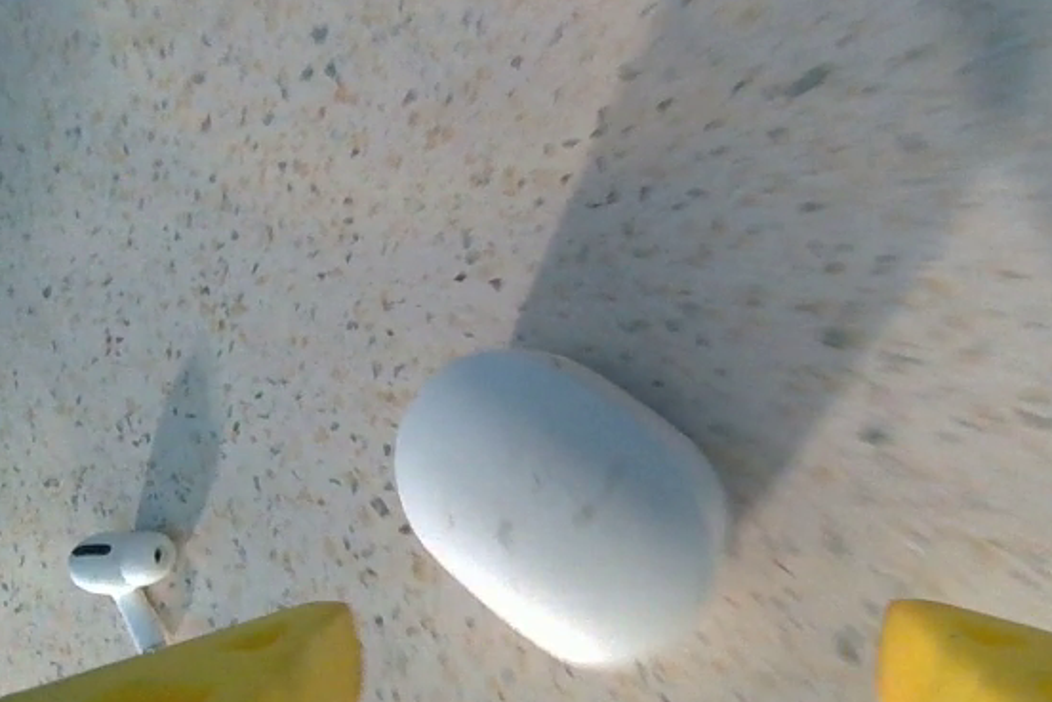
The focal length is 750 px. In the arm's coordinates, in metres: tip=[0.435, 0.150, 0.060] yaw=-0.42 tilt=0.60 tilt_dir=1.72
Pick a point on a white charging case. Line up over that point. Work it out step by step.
White charging case: at (557, 500)
Spot straight below the gripper: (665, 598)
Gap right in the picture ~ -0.016 m
Gap up in the picture ~ 0.015 m
Picture right, in the arm's axes = (cos(yaw), sin(yaw)) = (cos(-0.42), sin(-0.42)) = (0.913, -0.408)
Picture up, in the arm's axes = (-sin(yaw), cos(yaw)) = (0.408, 0.913)
Move = gap right * picture right + gap up * picture up = -0.016 * (0.913, -0.408) + 0.015 * (0.408, 0.913) = (-0.008, 0.020) m
Target = tip + move = (0.435, 0.150) + (-0.008, 0.020) = (0.427, 0.170) m
Distance to move = sqrt((-0.008)**2 + 0.020**2) = 0.022 m
Lined up before moving (within 0.02 m)? 0.022 >= 0.02, so no
